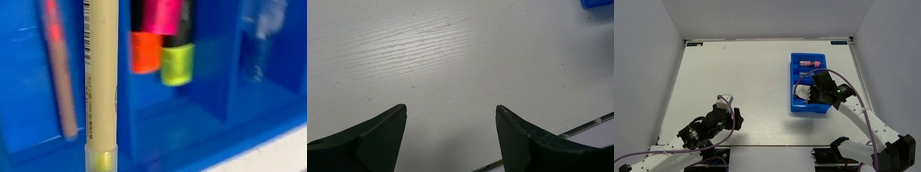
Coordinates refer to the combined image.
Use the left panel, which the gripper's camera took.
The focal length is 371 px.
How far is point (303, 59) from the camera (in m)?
0.295
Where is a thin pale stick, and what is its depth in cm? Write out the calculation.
Location: (101, 51)
Edges: (85, 73), (117, 73)
Apparent size = 117 - 85 = 32 px
Real size: about 1.1 cm
Depth = focal length * real size / apparent size = 371 * 1.1 / 32 = 12.8 cm
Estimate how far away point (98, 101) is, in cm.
12.4
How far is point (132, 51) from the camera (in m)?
0.264
